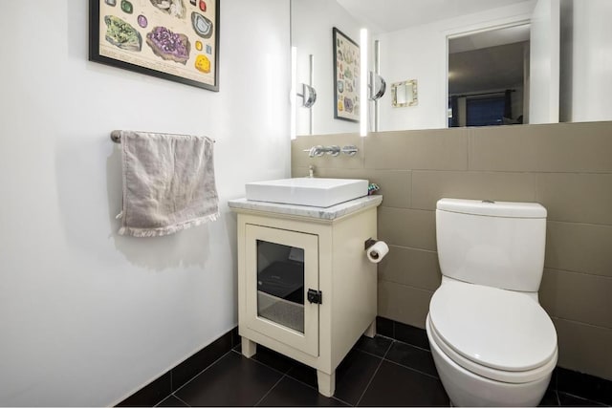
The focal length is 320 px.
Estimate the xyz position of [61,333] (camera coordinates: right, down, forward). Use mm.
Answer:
(-796, 424, 1026)

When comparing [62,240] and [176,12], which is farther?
[176,12]

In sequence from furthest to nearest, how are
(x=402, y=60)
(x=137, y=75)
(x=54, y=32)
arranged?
(x=402, y=60) > (x=137, y=75) > (x=54, y=32)

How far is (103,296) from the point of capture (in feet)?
3.69

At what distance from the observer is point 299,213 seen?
129 centimetres

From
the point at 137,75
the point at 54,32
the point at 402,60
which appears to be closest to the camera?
the point at 54,32

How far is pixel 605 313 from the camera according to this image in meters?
1.29

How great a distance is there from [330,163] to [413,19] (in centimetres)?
93

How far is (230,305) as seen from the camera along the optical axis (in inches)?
65.3

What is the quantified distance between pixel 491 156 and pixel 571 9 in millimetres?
797

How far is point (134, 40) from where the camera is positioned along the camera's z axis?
113cm

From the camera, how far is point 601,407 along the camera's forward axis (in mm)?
1281

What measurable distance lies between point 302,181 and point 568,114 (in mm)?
1264

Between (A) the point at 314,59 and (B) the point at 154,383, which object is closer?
(B) the point at 154,383

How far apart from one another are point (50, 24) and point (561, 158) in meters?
1.89

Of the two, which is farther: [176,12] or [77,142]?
[176,12]

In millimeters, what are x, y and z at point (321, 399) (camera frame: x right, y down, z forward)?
(67, 832, 1338)

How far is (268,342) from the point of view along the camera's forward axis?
59.2 inches

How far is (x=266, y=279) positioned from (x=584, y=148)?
1455 mm

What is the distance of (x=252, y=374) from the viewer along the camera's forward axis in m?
1.49

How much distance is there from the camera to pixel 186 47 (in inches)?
51.5

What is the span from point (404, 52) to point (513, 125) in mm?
754

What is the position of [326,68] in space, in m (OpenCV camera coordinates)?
(0.13, -0.87, 2.02)
